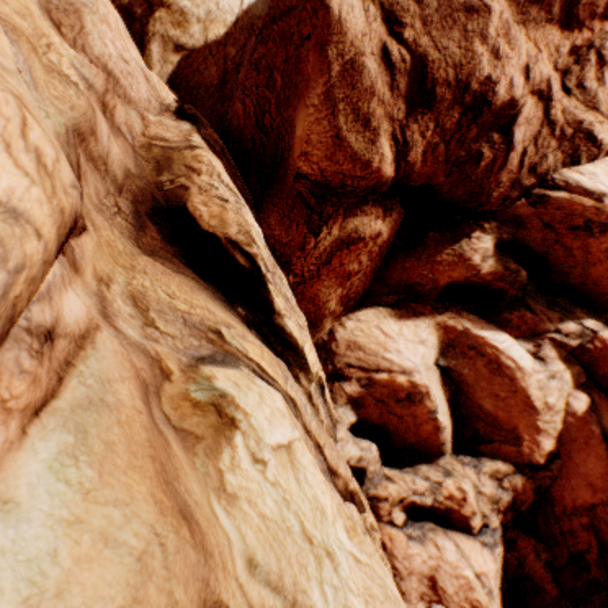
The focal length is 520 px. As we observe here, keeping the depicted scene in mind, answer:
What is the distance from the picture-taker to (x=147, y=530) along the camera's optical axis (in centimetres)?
510

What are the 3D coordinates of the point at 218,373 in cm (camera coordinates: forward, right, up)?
(829, -136, -101)

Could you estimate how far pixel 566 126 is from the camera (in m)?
13.7

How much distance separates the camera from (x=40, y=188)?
4.20 m

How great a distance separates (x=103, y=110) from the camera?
11.7m

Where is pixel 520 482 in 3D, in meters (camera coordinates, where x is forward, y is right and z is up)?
(14.12, 5.21, -4.20)

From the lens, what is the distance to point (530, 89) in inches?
514

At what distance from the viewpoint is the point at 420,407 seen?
44.7 feet

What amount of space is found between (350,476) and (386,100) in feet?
28.5

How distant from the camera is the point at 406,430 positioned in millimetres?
14315

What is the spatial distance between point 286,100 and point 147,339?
29.0ft

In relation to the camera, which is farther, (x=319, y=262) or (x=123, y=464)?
(x=319, y=262)

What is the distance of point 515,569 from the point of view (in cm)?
1430

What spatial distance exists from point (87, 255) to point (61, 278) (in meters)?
2.89

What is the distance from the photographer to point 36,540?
4563 millimetres

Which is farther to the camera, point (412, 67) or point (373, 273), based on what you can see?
point (373, 273)

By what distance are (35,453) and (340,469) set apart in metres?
7.32

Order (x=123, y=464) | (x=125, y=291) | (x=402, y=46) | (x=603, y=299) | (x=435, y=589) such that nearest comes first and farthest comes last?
(x=123, y=464)
(x=125, y=291)
(x=402, y=46)
(x=435, y=589)
(x=603, y=299)

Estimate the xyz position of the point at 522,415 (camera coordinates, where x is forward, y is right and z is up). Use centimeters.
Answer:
(1400, 532, -261)

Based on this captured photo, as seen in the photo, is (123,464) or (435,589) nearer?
(123,464)

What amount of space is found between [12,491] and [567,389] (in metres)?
13.0

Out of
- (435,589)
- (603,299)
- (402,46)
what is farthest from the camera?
(603,299)

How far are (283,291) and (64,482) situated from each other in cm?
807
